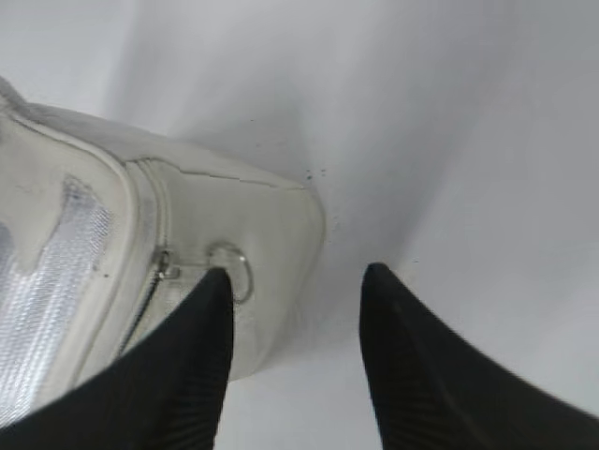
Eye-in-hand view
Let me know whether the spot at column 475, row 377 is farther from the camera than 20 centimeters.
Nope

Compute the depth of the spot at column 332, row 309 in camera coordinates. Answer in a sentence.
Seen from the camera, the spot at column 332, row 309 lies at a depth of 25.3 centimeters.

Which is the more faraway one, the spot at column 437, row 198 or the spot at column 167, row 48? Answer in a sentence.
From the camera's viewpoint, the farther of the spot at column 437, row 198 and the spot at column 167, row 48 is the spot at column 167, row 48.

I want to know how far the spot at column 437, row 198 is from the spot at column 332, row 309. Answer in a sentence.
From the spot at column 437, row 198 to the spot at column 332, row 309 it is 8.3 centimeters.

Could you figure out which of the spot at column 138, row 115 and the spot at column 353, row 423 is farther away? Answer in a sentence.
In this photo, of the spot at column 138, row 115 and the spot at column 353, row 423, the more distant one is the spot at column 138, row 115.

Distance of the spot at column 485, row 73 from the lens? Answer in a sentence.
The depth of the spot at column 485, row 73 is 22.3 centimeters.

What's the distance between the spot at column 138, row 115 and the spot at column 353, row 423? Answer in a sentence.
A straight line from the spot at column 138, row 115 to the spot at column 353, row 423 would be 27.7 centimeters long.

